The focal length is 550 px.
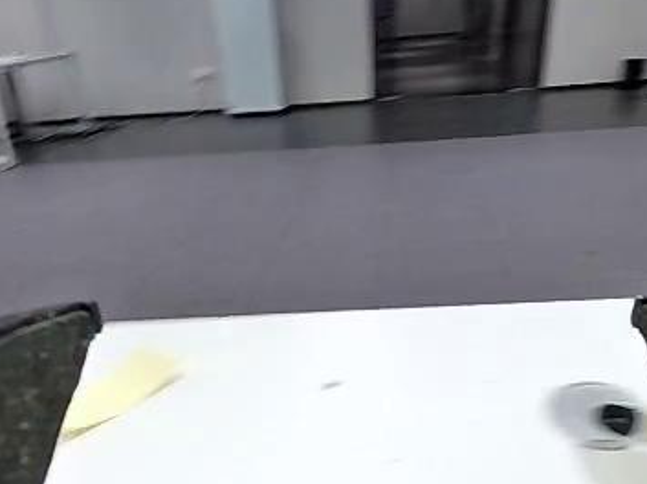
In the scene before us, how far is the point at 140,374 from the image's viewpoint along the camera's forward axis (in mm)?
449

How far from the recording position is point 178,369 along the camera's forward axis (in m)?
0.452

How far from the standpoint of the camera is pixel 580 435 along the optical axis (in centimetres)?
31.2

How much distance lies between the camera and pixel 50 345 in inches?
3.49

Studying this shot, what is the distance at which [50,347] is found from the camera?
89mm

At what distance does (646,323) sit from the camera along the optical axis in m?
0.086

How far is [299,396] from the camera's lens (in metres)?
0.394

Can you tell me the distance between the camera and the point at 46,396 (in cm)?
8.7
